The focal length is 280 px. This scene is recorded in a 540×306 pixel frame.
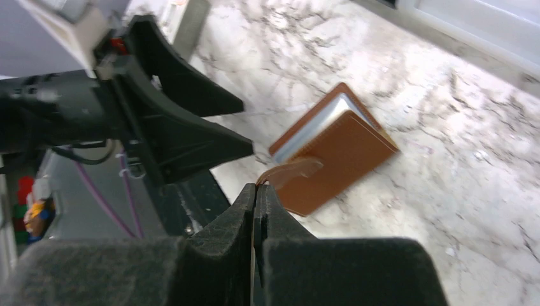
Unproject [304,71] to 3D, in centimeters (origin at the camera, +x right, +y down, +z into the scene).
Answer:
(3.3, -8.6, 28.5)

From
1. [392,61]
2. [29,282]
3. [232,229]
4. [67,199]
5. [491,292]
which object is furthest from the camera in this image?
[67,199]

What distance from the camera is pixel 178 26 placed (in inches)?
14.31

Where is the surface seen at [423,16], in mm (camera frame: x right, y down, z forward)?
(107, -98, 193)

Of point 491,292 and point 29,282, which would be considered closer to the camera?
point 29,282

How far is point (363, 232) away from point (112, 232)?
467mm

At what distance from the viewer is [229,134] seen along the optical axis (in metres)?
0.22

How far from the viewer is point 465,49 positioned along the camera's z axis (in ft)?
0.67

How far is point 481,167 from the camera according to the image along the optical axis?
0.638 feet

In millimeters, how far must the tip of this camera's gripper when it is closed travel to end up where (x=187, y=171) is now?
100

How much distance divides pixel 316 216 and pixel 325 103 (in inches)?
4.30

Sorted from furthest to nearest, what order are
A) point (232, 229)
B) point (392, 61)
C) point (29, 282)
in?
point (392, 61), point (232, 229), point (29, 282)

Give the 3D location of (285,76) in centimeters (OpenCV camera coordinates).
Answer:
(1.5, -8.5, 29.8)

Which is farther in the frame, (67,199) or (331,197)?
(67,199)

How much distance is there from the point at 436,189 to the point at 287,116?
0.15m

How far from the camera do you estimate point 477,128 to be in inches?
7.75

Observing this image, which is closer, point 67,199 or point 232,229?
point 232,229

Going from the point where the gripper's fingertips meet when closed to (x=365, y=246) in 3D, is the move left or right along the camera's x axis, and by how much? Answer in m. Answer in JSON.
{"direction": "right", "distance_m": 0.018}

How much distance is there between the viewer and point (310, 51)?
11.07 inches

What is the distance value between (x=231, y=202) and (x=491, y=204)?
250 mm

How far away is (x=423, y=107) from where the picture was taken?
21.8 cm

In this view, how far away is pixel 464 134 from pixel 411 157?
3.9 cm

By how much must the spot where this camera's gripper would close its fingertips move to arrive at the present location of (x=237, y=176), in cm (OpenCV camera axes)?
(-3.4, 0.7, 18.2)

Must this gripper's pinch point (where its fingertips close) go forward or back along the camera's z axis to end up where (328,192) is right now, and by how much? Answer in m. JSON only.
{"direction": "forward", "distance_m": 0.082}

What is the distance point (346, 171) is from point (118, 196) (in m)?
0.44

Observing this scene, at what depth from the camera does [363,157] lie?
20.6 cm

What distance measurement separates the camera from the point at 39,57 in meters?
0.54
